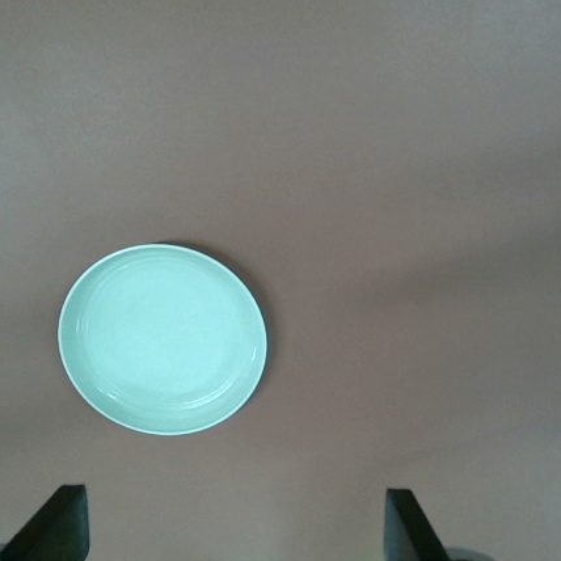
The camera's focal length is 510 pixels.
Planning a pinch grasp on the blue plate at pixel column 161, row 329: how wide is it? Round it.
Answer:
around 20cm
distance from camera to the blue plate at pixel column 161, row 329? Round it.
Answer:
around 50cm
